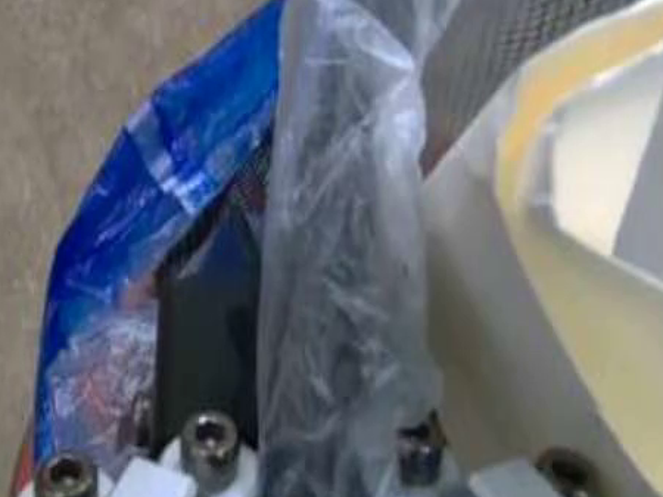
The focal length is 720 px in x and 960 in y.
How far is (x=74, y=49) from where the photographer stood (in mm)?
695

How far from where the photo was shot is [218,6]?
82.3cm

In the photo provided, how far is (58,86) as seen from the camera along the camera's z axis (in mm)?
666

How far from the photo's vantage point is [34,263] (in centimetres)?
56.8

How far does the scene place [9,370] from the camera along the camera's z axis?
0.52 meters

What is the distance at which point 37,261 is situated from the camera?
0.57 meters
